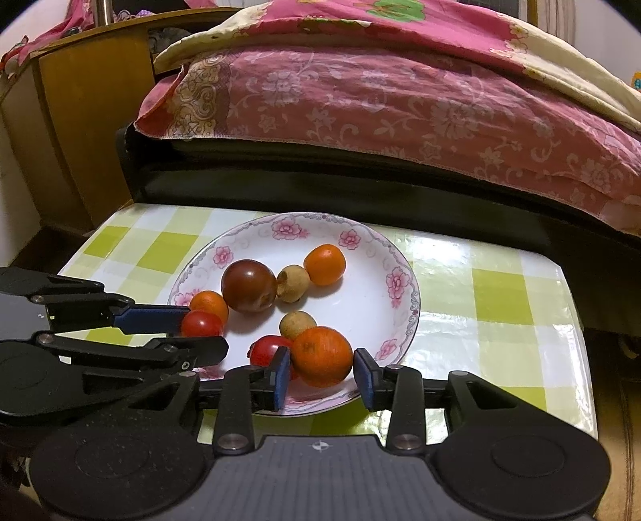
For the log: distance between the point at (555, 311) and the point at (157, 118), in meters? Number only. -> 0.480
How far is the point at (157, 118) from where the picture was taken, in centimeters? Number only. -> 28.4
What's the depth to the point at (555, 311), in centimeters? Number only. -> 20.6
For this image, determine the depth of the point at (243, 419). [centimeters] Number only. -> 6.6
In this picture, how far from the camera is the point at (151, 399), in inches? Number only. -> 2.8
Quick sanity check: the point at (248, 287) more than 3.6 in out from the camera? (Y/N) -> Y
